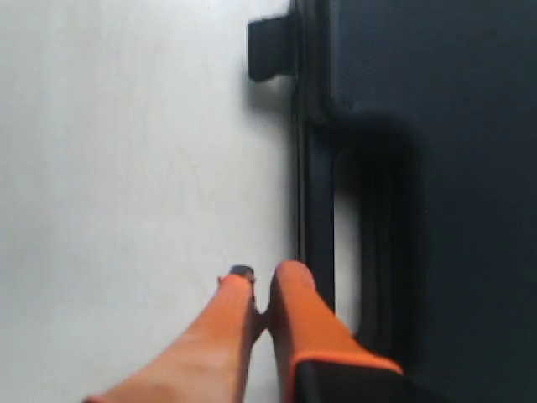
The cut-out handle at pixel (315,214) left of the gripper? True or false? False
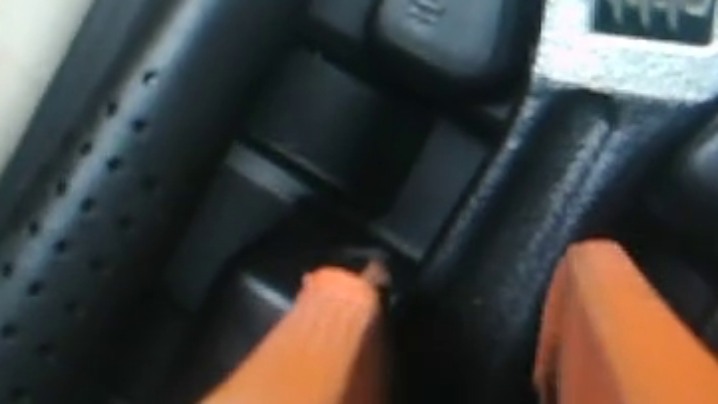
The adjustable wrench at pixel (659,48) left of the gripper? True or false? False
